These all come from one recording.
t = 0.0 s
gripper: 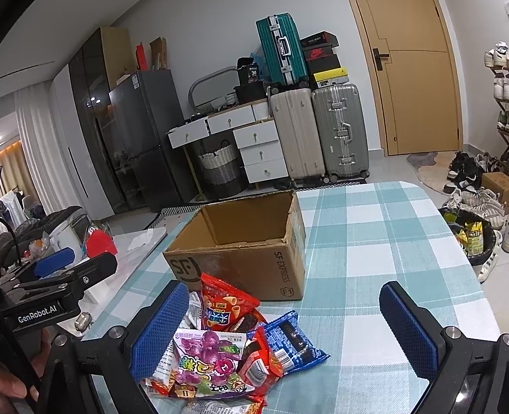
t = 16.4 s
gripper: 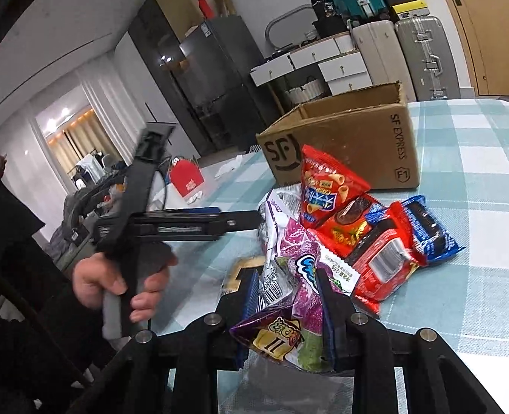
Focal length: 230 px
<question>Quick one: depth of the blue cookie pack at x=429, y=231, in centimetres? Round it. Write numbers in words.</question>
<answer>fourteen centimetres</answer>
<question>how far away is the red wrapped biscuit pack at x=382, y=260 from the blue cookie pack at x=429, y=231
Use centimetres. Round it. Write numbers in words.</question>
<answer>five centimetres</answer>
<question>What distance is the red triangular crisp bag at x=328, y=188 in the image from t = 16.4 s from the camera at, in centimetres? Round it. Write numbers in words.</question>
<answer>twenty-two centimetres</answer>
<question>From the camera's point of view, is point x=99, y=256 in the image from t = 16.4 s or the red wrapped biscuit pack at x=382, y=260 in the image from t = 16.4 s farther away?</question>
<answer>point x=99, y=256 in the image from t = 16.4 s</answer>
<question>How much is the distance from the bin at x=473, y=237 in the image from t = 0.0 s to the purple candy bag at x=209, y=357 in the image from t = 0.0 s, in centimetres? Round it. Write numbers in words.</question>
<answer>seventy-two centimetres</answer>
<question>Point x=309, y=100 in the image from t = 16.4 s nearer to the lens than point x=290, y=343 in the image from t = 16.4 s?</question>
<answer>no</answer>
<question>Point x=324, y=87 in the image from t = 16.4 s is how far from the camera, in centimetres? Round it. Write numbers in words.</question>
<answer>one hundred seventy-one centimetres</answer>
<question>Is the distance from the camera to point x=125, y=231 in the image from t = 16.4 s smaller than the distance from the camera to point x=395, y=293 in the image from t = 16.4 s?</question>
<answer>no</answer>
